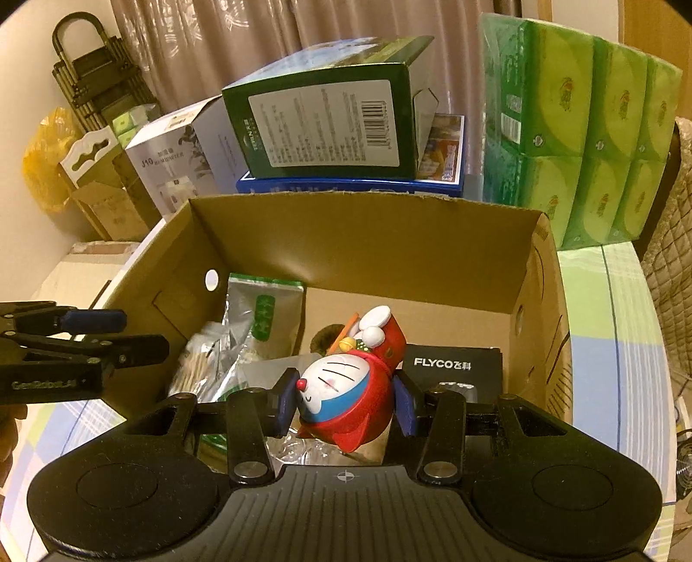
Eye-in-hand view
point (149, 394) camera distance - 26.7 centimetres.
point-to-point distance point (427, 76)–point (615, 397) - 40.7 centimetres.
distance between point (225, 538) and point (180, 167) - 48.0 centimetres.
nearest to cam (point (615, 397)|point (225, 538)) - Point (225, 538).
